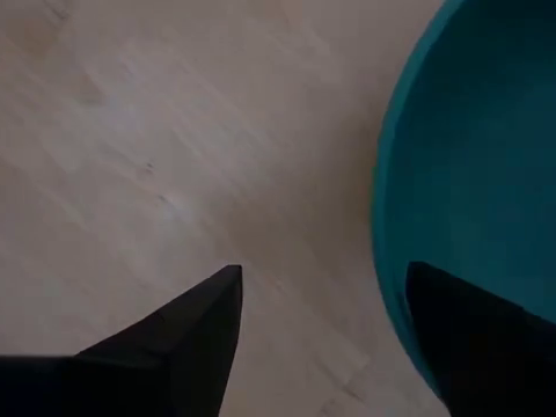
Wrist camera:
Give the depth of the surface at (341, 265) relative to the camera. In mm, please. 165 millimeters
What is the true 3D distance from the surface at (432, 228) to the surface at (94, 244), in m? 0.145 meters
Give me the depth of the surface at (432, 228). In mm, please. 141 millimeters
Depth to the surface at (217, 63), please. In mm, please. 159 millimeters
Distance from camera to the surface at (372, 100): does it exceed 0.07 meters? Yep
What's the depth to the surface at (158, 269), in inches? 6.7 inches
